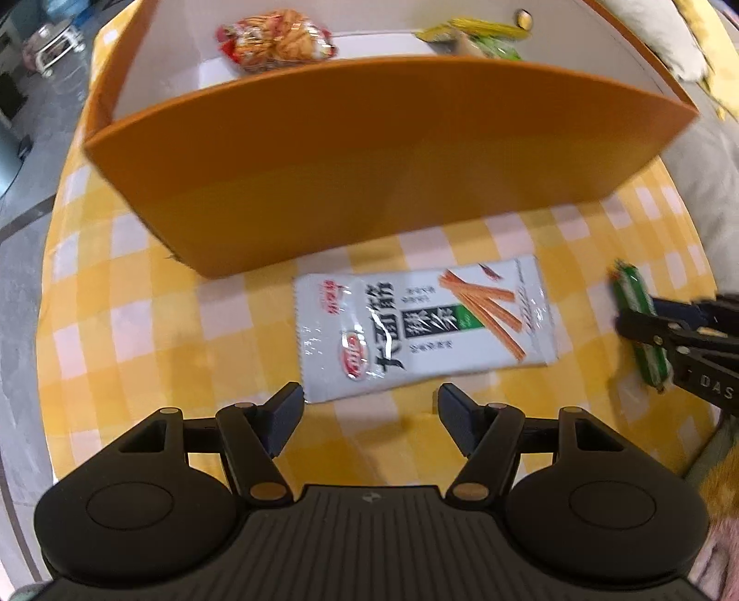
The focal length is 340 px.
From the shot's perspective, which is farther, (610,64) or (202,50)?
(202,50)

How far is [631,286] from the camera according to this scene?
6.80 inches

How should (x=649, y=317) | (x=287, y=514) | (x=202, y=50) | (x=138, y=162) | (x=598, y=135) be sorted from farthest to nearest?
(x=202, y=50)
(x=649, y=317)
(x=598, y=135)
(x=138, y=162)
(x=287, y=514)

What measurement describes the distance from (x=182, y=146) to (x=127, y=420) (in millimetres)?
149

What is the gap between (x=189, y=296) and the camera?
0.165 meters

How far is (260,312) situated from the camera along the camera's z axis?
6.61 inches

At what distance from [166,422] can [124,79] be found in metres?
0.124

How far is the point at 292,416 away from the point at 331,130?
10.0 cm

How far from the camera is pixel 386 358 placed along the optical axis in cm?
16.1

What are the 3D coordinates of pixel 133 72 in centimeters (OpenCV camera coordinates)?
(-9.6, -9.6, 8.9)

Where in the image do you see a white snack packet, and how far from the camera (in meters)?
(423, 326), 0.166 meters

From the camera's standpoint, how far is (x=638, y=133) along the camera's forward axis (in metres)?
0.123

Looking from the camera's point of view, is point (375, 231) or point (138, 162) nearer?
point (138, 162)

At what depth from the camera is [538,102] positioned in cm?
9.8

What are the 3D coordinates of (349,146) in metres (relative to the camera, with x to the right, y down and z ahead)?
(-0.007, -0.053, 0.104)

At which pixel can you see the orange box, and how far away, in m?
(369,153), 0.111 m

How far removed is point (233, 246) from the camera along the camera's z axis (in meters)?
0.144

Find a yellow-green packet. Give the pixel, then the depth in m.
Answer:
(480,29), 0.188 m

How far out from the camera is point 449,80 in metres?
0.083

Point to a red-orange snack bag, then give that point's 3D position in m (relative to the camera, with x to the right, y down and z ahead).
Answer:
(276, 41), at (-0.063, -0.180, 0.175)

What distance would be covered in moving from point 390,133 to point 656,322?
176 millimetres

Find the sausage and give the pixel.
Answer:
[653, 365]
